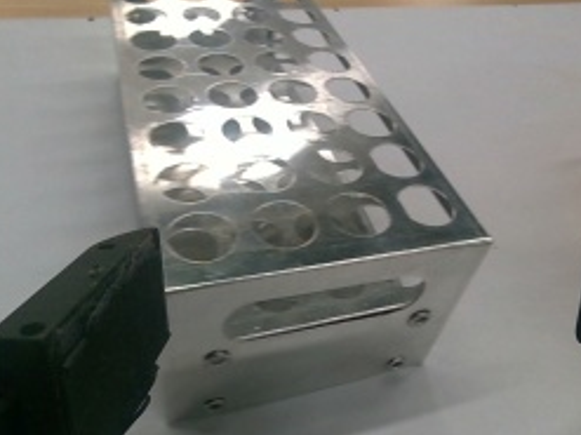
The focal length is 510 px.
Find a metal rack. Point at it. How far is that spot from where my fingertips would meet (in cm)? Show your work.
Where the fingertips would meet: pixel (365, 256), depth ≈ 11.2 cm
Metal rack: pixel (292, 177), depth ≈ 16.2 cm
Forward = object depth - fingertip depth = 16.2 - 11.2 = 5.0 cm
Right of the fingertips ≈ -1.8 cm
Down from the fingertips ≈ -2.4 cm
Distance = sqrt(forward^2 + right^2 + down^2) = sqrt(5.0^2 + (-1.8)^2 + (-2.4)^2) = 5.8 cm
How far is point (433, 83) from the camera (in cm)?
37.5
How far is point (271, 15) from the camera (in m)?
0.245
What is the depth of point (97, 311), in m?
0.071
